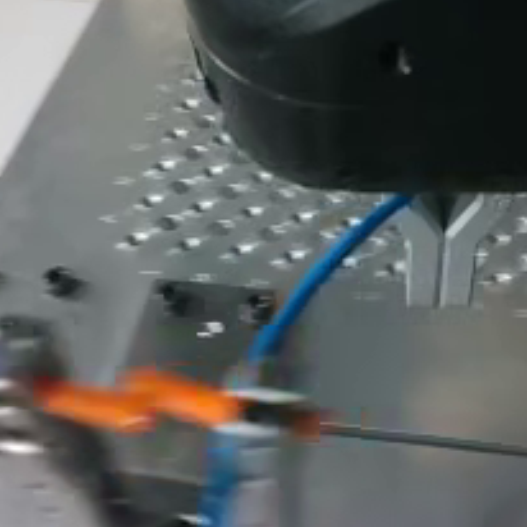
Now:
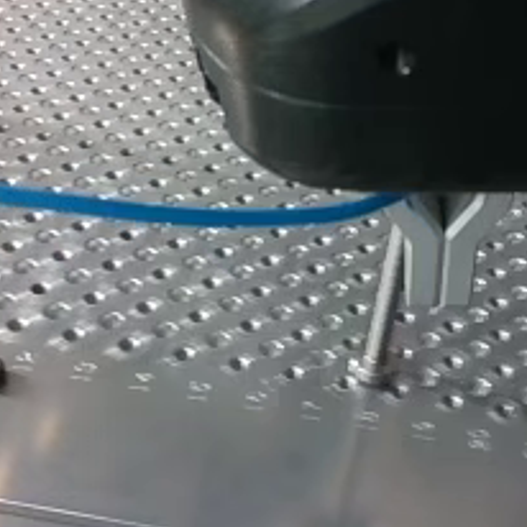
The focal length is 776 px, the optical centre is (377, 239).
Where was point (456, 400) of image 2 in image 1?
out of view
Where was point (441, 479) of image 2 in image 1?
out of view
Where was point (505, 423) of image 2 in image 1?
out of view
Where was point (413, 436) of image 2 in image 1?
out of view
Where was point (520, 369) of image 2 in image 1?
out of view
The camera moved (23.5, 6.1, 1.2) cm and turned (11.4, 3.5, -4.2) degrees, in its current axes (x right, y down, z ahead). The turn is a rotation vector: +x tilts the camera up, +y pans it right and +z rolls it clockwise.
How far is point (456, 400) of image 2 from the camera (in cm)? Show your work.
Match in image 1: out of view, so can't triangulate
Estimated depth ≈ 29.0 cm
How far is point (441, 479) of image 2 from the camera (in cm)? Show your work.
Match in image 1: out of view, so can't triangulate
Estimated depth ≈ 26.0 cm
